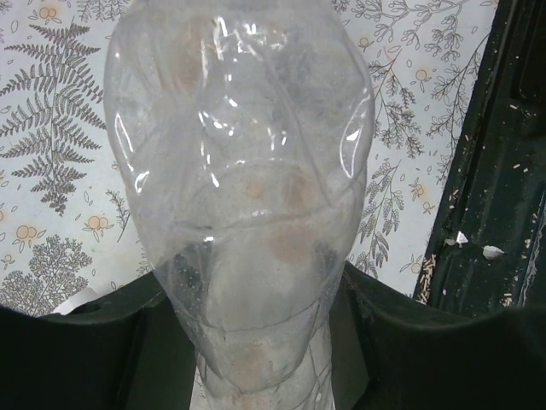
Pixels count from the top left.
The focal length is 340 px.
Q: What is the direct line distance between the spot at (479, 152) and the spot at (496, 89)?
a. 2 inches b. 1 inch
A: a
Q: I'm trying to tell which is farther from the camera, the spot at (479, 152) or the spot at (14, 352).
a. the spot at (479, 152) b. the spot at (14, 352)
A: a
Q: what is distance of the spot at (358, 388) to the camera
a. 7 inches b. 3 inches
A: b
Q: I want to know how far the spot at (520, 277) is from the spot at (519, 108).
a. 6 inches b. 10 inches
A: a
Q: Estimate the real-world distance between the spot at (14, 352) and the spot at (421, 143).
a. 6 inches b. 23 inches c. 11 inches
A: c
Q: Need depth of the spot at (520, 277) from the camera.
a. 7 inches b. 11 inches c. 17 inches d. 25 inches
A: b
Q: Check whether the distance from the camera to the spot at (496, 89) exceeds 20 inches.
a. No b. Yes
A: a
